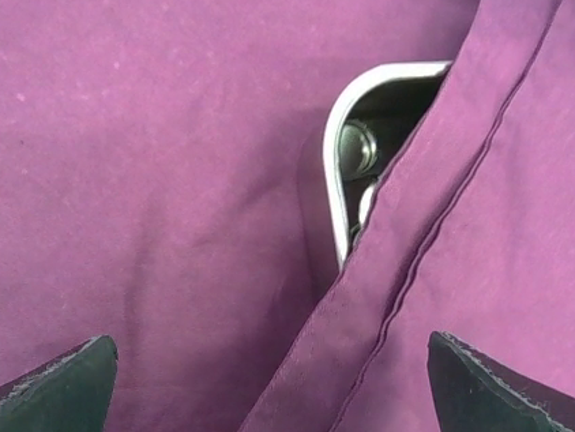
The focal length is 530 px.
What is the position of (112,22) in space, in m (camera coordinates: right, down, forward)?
(-0.060, -0.066, 0.186)

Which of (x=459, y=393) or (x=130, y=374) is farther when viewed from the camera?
(x=130, y=374)

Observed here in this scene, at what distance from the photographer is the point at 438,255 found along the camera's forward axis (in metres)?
0.175

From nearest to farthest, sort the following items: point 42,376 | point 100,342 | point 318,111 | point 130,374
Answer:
point 42,376, point 100,342, point 130,374, point 318,111

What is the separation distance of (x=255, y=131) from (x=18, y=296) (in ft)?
0.322

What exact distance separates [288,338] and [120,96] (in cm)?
10.5

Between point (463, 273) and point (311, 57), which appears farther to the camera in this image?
point (311, 57)

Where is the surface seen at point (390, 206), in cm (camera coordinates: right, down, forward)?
(3.3, -0.3, 16.9)

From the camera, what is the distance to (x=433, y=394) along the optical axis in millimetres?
138

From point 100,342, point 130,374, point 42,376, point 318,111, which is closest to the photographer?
point 42,376

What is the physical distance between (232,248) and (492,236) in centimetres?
9.2

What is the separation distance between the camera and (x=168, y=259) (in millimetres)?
186

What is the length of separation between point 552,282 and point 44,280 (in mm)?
179

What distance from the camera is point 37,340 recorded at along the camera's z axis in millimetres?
170

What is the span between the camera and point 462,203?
17.7cm

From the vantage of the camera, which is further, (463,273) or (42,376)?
(463,273)

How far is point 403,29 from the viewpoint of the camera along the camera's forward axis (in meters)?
0.224

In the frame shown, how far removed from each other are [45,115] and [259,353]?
10.9cm

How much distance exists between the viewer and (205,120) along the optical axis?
0.194 m

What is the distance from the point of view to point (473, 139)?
18.1 centimetres

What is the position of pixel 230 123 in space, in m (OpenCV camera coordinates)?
(-0.020, -0.033, 0.197)

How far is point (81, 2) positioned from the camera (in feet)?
0.603

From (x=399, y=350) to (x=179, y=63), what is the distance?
125 mm
